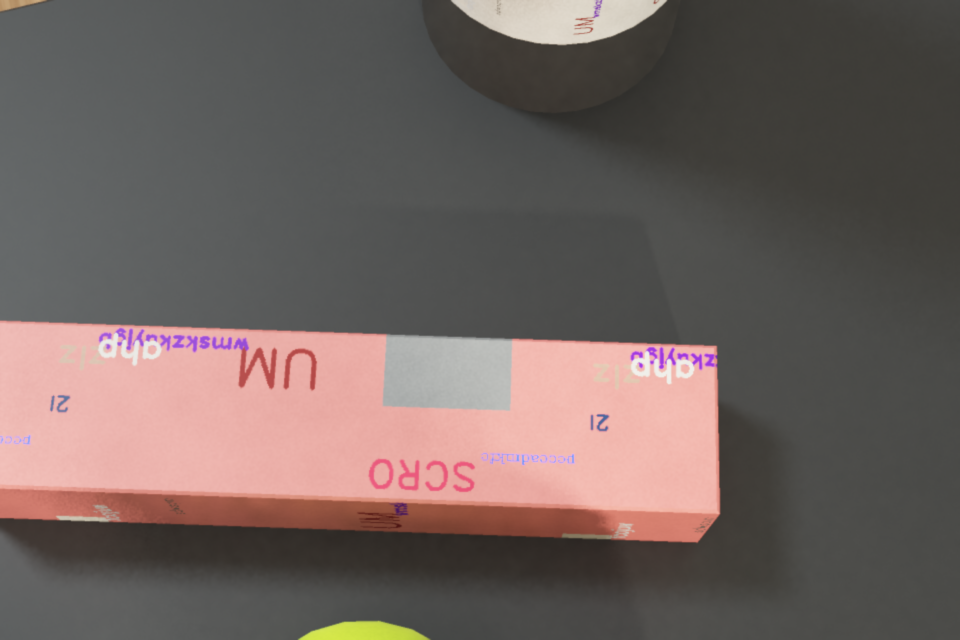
depth at the spot at (132, 419) (meters): 0.369
camera depth of the spot at (155, 460) (meters): 0.365
the spot at (797, 394) depth (meters): 0.412
the spot at (52, 437) depth from viewpoint (meters): 0.367
